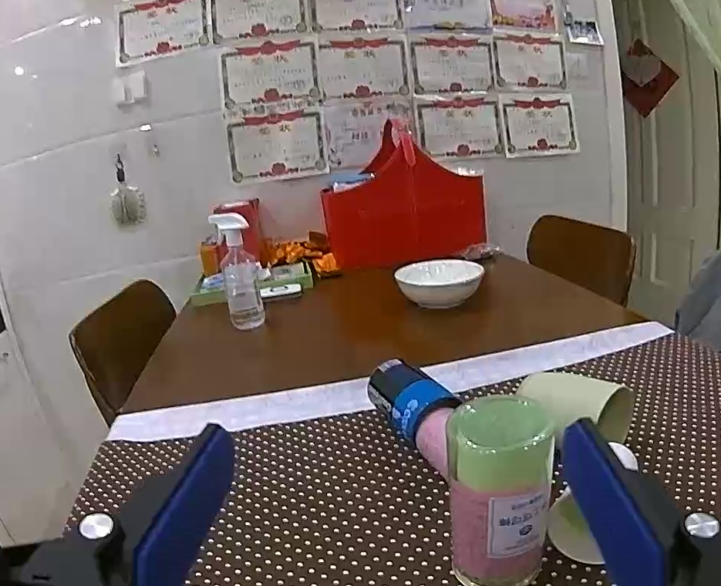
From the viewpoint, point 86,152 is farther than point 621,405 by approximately 0.773 meters.
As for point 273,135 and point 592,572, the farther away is point 273,135.
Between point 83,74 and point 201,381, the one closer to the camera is point 201,381.
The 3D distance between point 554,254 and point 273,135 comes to 0.834 meters.
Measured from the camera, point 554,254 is 1.185 meters away.
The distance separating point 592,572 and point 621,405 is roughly 0.182 meters.
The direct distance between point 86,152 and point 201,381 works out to 0.926 meters.
